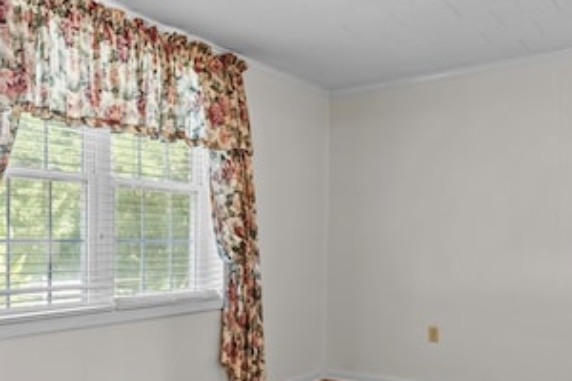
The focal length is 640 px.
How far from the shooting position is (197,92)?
3.98 metres

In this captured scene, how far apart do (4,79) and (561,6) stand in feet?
9.37

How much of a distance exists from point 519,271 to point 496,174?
704 mm

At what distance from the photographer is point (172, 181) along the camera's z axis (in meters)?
3.99

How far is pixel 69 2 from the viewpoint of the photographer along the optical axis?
3227mm

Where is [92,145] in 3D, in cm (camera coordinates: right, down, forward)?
(-104, -23, 344)

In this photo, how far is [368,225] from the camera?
205 inches

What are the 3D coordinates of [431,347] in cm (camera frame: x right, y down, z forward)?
(110, 119, 482)

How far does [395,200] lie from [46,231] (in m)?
2.80

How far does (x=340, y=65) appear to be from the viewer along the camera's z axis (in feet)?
15.3

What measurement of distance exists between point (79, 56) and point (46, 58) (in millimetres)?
197

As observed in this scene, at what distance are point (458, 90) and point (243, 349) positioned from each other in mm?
2443

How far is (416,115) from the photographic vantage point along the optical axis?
5028 millimetres

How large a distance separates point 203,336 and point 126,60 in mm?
1742

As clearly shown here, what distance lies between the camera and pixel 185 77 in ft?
12.9

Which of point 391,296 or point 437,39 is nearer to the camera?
point 437,39

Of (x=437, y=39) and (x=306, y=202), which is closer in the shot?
(x=437, y=39)

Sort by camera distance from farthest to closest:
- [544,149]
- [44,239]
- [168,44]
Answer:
[544,149] > [168,44] > [44,239]

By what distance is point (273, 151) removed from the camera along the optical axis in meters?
4.77

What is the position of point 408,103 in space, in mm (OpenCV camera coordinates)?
(939, -651, 5066)

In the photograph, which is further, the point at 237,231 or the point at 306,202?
the point at 306,202

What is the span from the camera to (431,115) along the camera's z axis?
16.3 ft

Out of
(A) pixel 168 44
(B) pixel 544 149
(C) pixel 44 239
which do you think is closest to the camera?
(C) pixel 44 239
